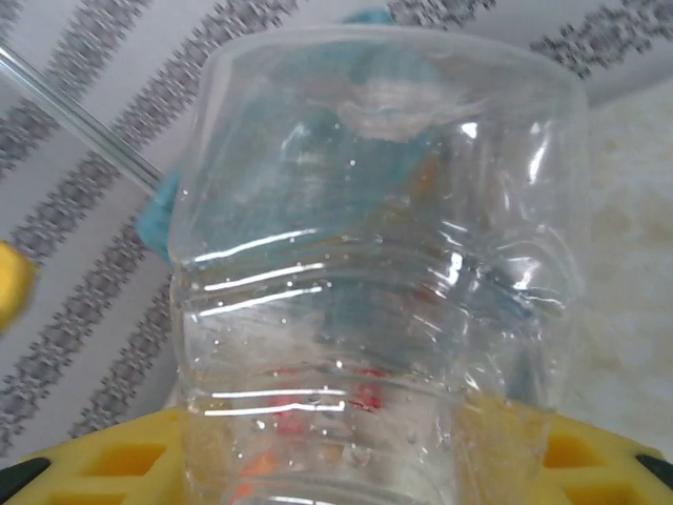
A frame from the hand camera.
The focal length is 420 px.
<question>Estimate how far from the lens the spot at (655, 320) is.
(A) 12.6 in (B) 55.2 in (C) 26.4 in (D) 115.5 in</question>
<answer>(A) 12.6 in</answer>
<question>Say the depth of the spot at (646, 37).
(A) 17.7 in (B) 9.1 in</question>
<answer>(A) 17.7 in</answer>
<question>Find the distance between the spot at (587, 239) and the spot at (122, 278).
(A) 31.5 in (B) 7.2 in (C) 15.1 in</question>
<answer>(A) 31.5 in</answer>
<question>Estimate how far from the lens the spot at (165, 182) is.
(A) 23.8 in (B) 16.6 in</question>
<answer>(B) 16.6 in</answer>
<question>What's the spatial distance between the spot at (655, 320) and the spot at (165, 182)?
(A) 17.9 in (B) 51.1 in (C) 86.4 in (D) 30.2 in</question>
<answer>(A) 17.9 in</answer>
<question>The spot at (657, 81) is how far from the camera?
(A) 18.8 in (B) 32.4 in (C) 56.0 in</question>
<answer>(A) 18.8 in</answer>
